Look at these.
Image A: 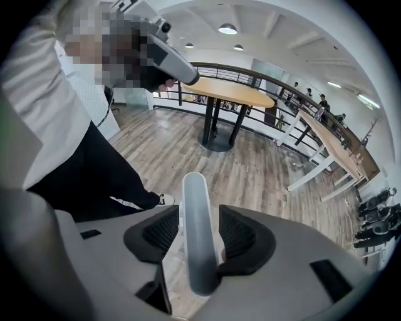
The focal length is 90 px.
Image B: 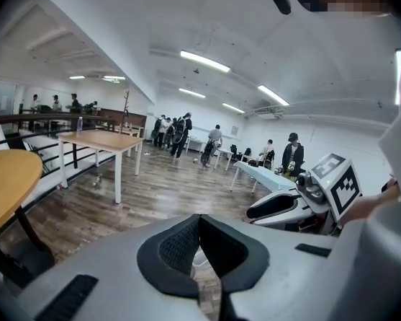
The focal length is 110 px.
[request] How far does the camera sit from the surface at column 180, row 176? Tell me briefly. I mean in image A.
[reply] Depth: 1.02 metres.
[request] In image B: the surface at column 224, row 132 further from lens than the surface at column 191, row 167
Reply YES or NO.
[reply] YES
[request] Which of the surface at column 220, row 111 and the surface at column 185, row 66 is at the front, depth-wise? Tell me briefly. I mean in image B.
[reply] Closer: the surface at column 185, row 66
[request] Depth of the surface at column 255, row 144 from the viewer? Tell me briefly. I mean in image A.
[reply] About 1.41 metres from the camera.
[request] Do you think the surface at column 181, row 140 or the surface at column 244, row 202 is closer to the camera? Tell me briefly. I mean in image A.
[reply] The surface at column 244, row 202 is nearer the lens.
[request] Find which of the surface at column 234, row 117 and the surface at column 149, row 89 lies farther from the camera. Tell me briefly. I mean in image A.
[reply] the surface at column 234, row 117
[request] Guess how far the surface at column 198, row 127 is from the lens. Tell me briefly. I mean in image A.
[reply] The camera is 1.59 metres from the surface at column 198, row 127.
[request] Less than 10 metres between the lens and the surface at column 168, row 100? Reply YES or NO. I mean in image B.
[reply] YES
